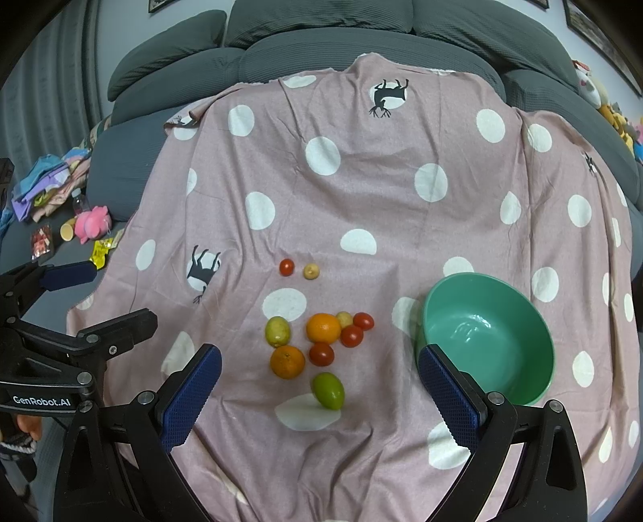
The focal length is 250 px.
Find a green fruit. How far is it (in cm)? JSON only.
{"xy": [326, 386], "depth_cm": 24.9}
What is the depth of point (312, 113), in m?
0.379
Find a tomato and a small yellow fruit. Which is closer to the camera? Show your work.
Tomato: pixel (320, 354), depth ≈ 28.7 cm
Small yellow fruit: pixel (345, 318), depth ≈ 32.9 cm
Comparison: 28.7 < 32.9
Answer: tomato
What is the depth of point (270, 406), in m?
0.238
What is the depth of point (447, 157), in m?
0.359
